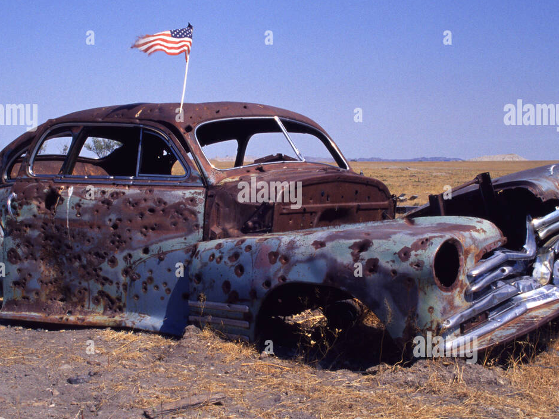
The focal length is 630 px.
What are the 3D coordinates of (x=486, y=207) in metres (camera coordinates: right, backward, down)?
(1.64, -5.04, -0.02)

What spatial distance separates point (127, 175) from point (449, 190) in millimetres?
2721

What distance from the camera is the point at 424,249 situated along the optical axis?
332 cm

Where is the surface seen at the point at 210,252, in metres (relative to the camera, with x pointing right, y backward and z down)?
(-0.46, -4.17, 0.28)

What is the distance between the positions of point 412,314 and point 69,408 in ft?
6.13

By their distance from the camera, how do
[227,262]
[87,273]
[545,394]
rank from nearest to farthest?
[545,394] < [227,262] < [87,273]

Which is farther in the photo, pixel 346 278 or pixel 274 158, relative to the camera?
pixel 274 158

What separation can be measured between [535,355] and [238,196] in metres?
2.18

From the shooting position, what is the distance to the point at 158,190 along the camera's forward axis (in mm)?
4603

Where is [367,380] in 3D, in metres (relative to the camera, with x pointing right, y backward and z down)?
(0.49, -3.50, 0.95)

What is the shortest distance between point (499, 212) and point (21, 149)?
4.23 metres

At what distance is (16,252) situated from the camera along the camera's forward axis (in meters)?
5.00

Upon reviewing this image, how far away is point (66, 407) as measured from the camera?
3.29 m

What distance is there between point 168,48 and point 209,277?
2.25 metres

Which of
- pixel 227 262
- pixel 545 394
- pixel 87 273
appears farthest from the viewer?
pixel 87 273

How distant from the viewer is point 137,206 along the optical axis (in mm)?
4622

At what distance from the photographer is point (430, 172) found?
53.8 metres

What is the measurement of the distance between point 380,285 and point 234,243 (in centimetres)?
111

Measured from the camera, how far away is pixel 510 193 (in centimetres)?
510

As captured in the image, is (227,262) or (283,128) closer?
(227,262)

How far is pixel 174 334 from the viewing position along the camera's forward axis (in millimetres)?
4399

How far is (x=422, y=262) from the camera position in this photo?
10.7 feet

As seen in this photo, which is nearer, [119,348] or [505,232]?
[119,348]
